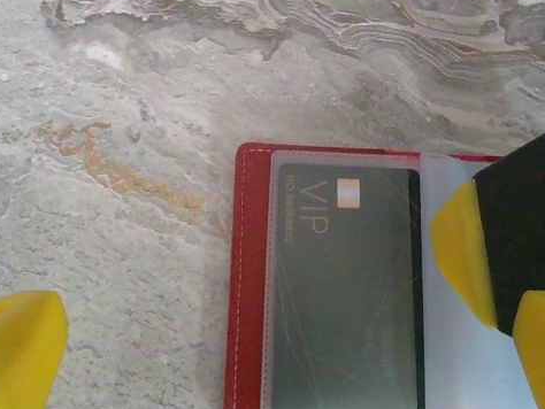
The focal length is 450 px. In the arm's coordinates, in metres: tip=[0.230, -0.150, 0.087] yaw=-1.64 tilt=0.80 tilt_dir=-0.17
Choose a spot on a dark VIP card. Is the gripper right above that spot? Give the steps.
Dark VIP card: pixel (347, 296)
Going straight down, the gripper lands at: (270, 314)
Error right in the picture ~ 0.028 m
Error up in the picture ~ 0.006 m
Picture right, in the arm's axes = (cos(yaw), sin(yaw)) = (cos(-1.64), sin(-1.64)) = (-0.069, -0.998)
Picture up, in the arm's axes = (-sin(yaw), cos(yaw)) = (0.998, -0.069)
Move = error right * picture right + error up * picture up = 0.028 * (-0.069, -0.998) + 0.006 * (0.998, -0.069) = (0.004, -0.028) m
Goal = tip + move = (0.230, -0.150) + (0.004, -0.028) = (0.234, -0.178) m
Length of the move = sqrt(0.004**2 + (-0.028)**2) = 0.028 m
Lined up (within 0.02 m)? 0.028 >= 0.02, so no
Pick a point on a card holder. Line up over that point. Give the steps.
Card holder: pixel (248, 274)
Going straight down, the gripper lands at: (270, 314)
Error right in the picture ~ -0.008 m
Error up in the picture ~ 0.014 m
Picture right, in the arm's axes = (cos(yaw), sin(yaw)) = (cos(-1.64), sin(-1.64)) = (-0.069, -0.998)
Picture up, in the arm's axes = (-sin(yaw), cos(yaw)) = (0.998, -0.069)
Move = error right * picture right + error up * picture up = -0.008 * (-0.069, -0.998) + 0.014 * (0.998, -0.069) = (0.015, 0.007) m
Goal = tip + move = (0.230, -0.150) + (0.015, 0.007) = (0.245, -0.143) m
Length of the move = sqrt(0.015**2 + 0.007**2) = 0.017 m
Lined up already (within 0.02 m)? 0.017 < 0.02, so yes
